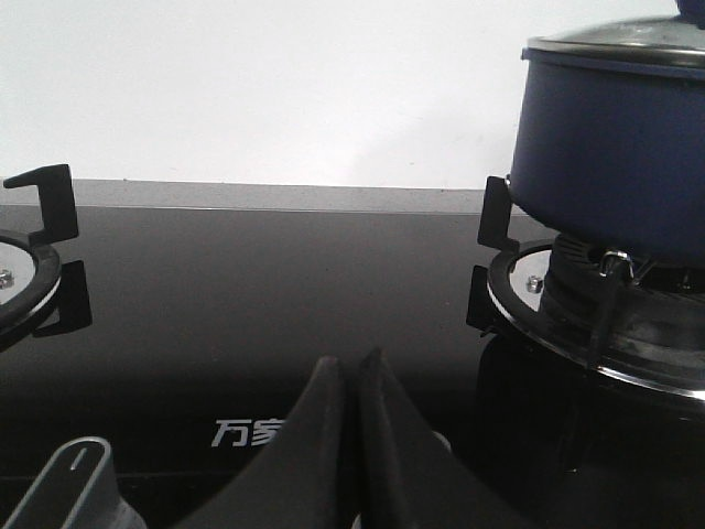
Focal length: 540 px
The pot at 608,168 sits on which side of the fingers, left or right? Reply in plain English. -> For the pot at 608,168, it's right.
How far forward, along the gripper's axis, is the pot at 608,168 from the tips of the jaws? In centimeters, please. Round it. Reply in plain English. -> 14cm more.
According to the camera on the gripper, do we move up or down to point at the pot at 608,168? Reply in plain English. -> That's a move up.
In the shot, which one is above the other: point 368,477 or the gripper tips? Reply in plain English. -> In the shot, the gripper tips are above point 368,477.
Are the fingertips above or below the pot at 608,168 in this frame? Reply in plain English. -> In the frame, the fingertips are below the pot at 608,168.
